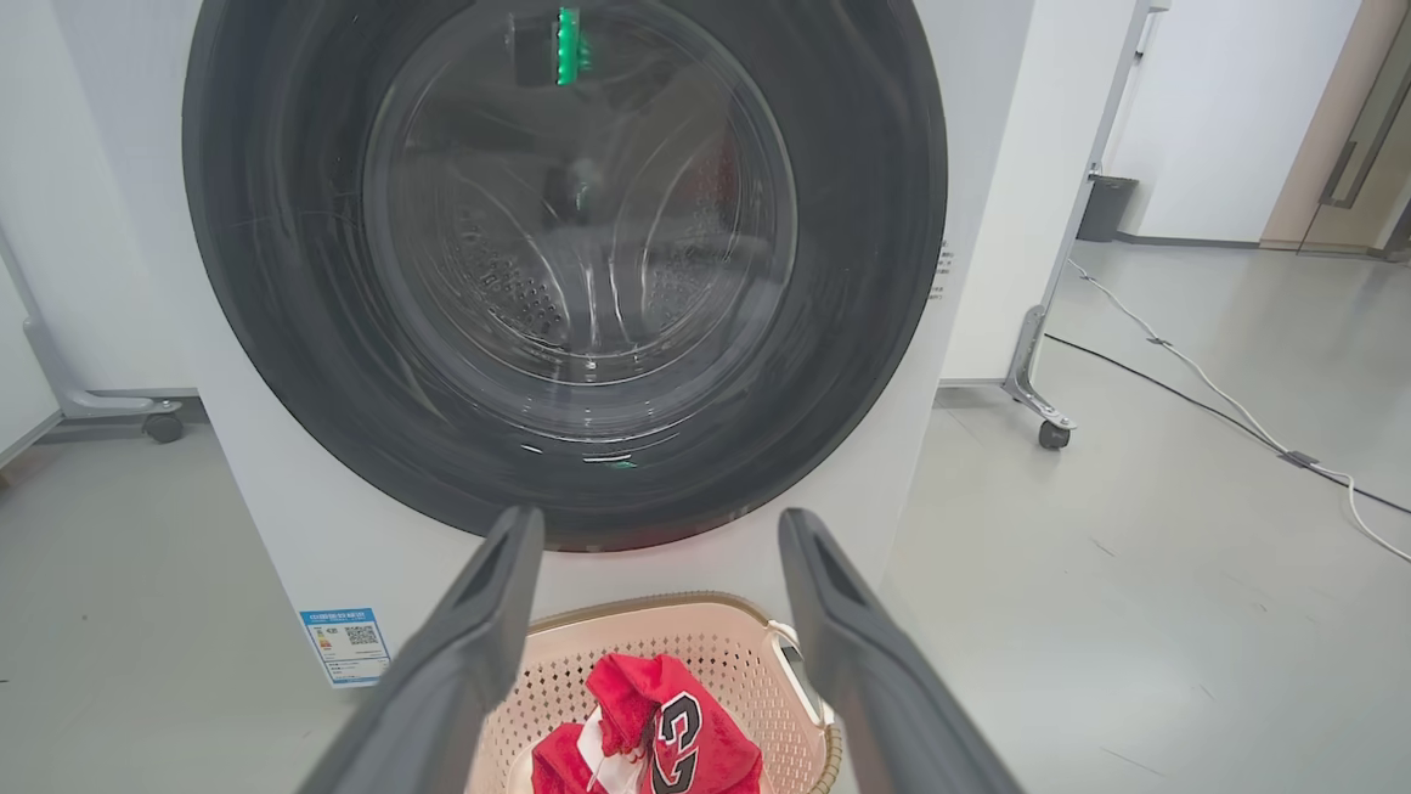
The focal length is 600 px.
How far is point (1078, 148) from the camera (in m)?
0.965
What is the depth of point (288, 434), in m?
0.444
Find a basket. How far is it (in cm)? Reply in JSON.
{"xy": [649, 611], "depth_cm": 55.2}
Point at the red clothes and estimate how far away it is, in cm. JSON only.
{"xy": [622, 790], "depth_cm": 45.9}
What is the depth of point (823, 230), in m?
0.398
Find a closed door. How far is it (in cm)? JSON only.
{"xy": [865, 245], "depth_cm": 39.0}
